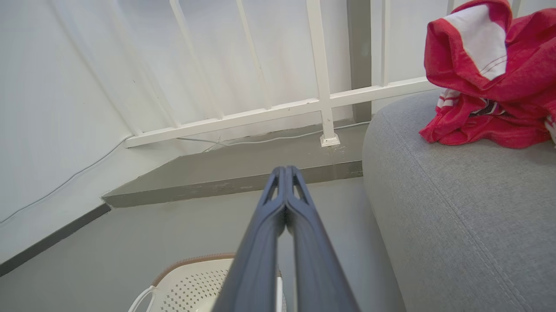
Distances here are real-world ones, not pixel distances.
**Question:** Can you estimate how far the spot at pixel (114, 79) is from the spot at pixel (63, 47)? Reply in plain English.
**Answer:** Measured point to point, the spot at pixel (63, 47) and the spot at pixel (114, 79) are 17.5 cm apart.

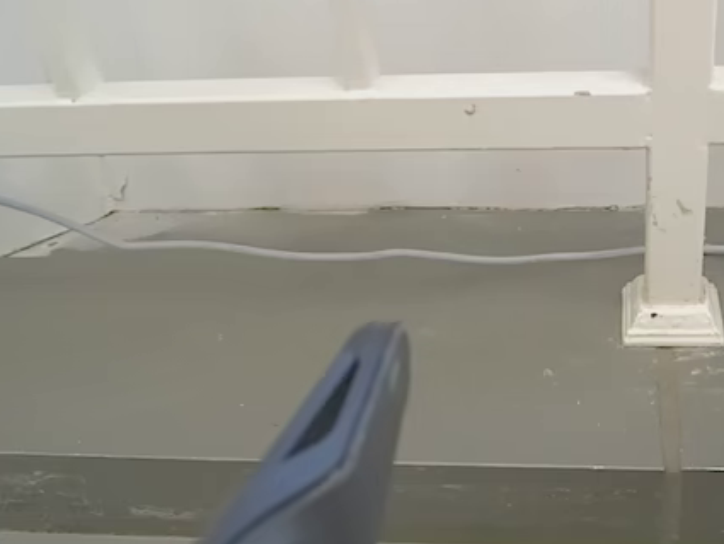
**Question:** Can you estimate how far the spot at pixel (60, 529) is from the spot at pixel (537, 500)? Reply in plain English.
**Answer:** Measured point to point, the spot at pixel (537, 500) and the spot at pixel (60, 529) are 33.7 cm apart.

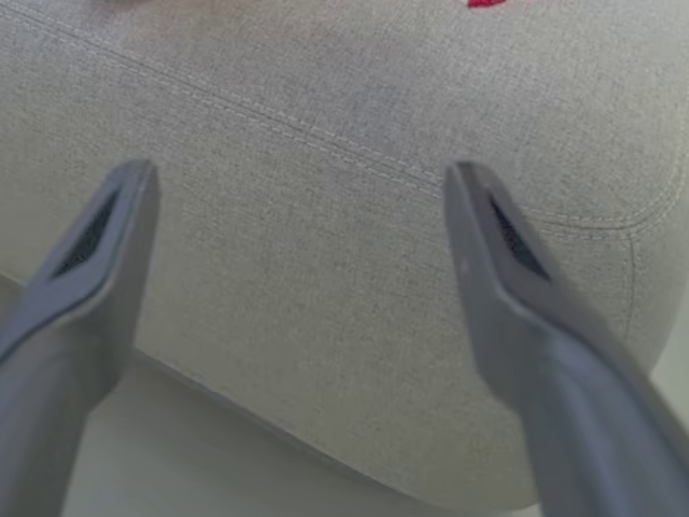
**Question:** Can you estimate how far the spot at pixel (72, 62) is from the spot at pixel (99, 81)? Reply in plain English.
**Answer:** Measured point to point, the spot at pixel (99, 81) and the spot at pixel (72, 62) are 1.9 cm apart.

